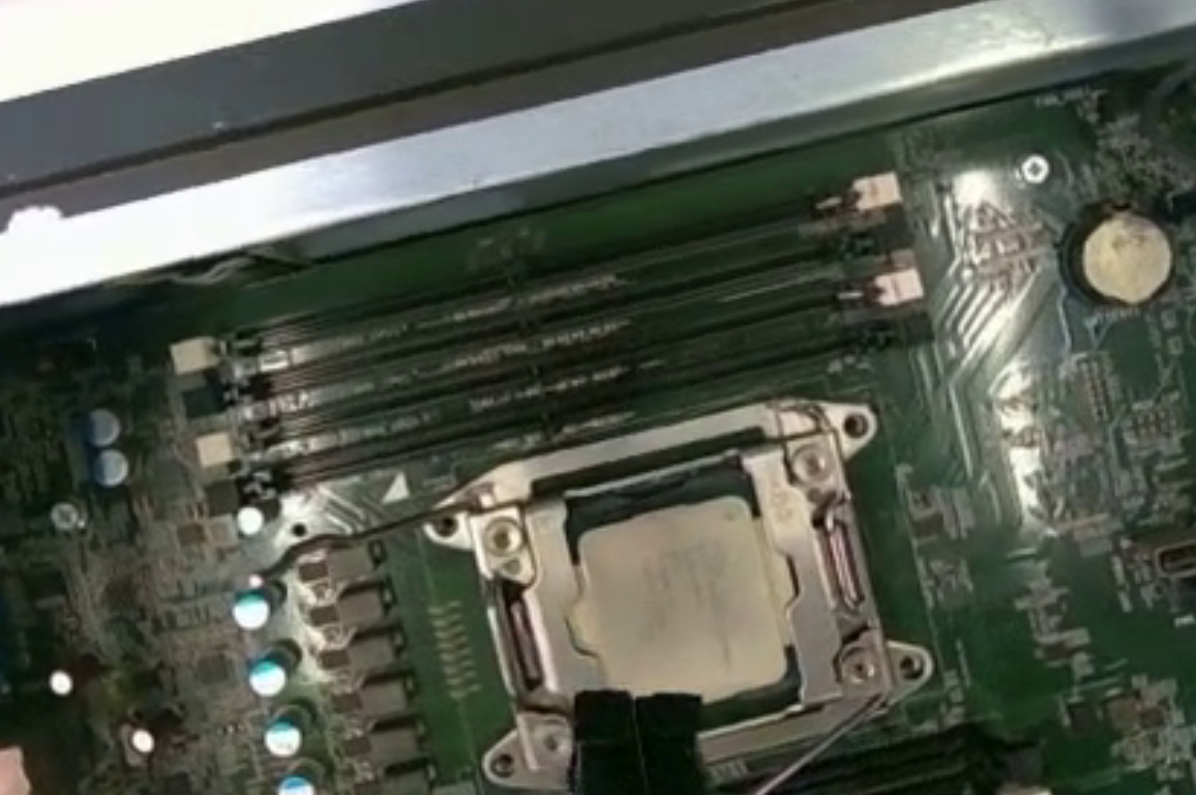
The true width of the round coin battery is 24 mm.
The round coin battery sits 252 mm from the camera.
